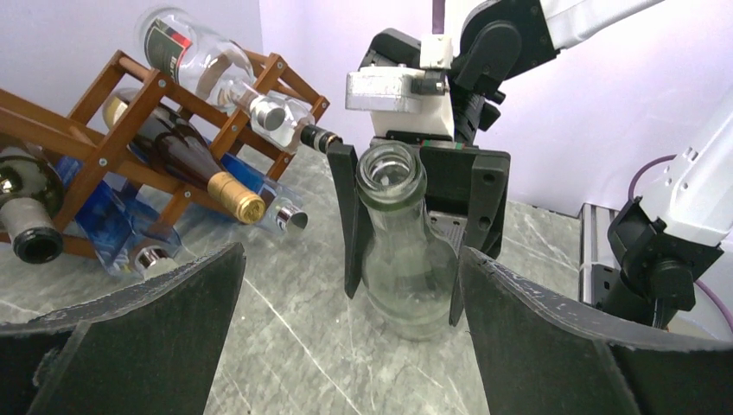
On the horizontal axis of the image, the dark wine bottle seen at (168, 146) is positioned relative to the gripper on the left.
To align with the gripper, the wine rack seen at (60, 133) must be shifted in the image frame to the right.
